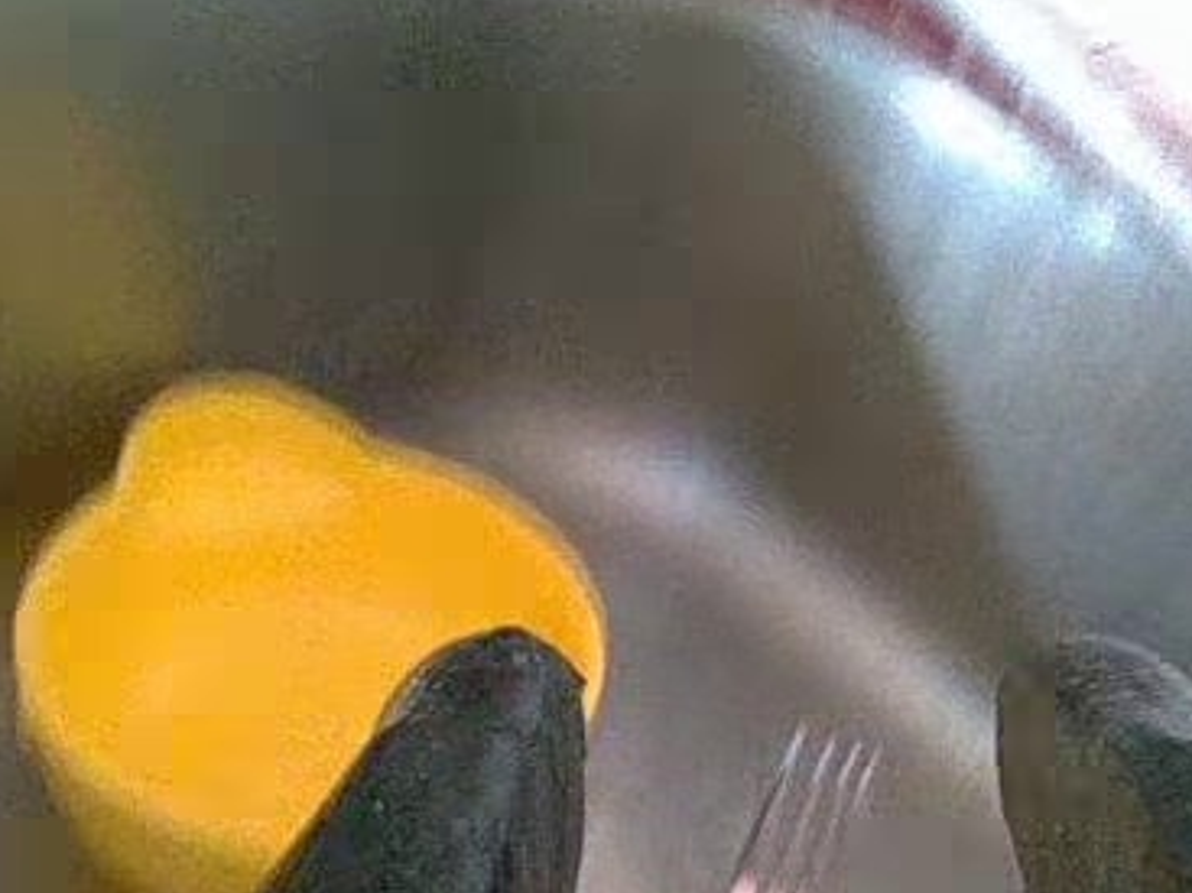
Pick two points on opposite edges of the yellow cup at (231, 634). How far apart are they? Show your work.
True size ≈ 10.5 cm
Edges: (35, 750), (489, 484)
Apparent size = √((489 - 35)² + (750 - 484)²) = 526 px
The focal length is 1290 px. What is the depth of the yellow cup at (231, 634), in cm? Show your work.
Distance from the camera = focal length · true size / apparent size = 1290 · 10.5 / 526 = 25.8 cm
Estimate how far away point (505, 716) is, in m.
0.08
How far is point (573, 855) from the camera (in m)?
0.09
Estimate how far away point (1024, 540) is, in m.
0.32
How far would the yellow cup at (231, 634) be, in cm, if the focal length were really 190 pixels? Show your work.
Distance from the camera = focal length · true size / apparent size = 190 · 10.5 / 526 = 3.8 cm
